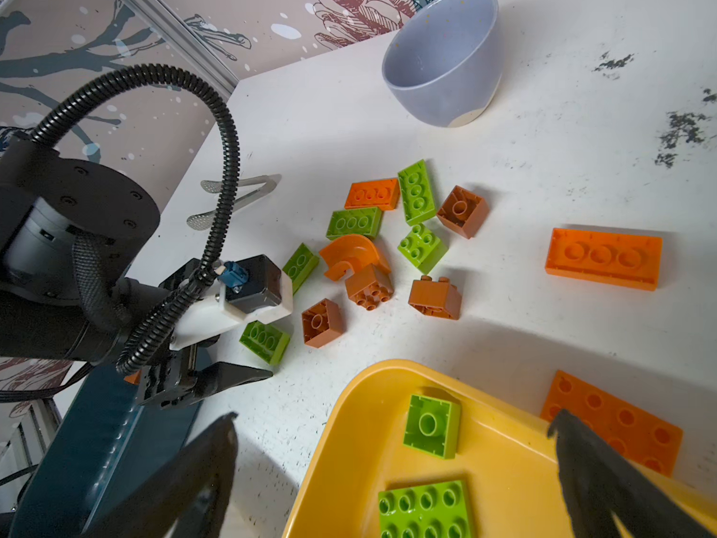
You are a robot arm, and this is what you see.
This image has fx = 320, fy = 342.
Looking through the wrist camera, do I go up or down to face the yellow tray at (504, 463) head-on?
=> down
Horizontally speaking, is the orange plate at (600, 257) right of the tool tip? Yes or no?
=> yes
Along the gripper's pointing direction, would the green brick at (432, 427) lie beyond a 60 millimeters advance? Yes or no?
=> yes
Work out how far left or right the yellow tray at (504, 463) is from the claw. Report lengths in millimeters.
=> 69 millimeters to the right
Say whether the green brick at (432, 427) is left of the gripper. Yes or no?
=> no
With 80 millimeters more along my pointing direction, would I still be short of the yellow tray at (504, 463)? Yes or no?
=> no
camera to the orange plate at (600, 257) distance pls
Report lengths in millimeters.
=> 218 millimeters
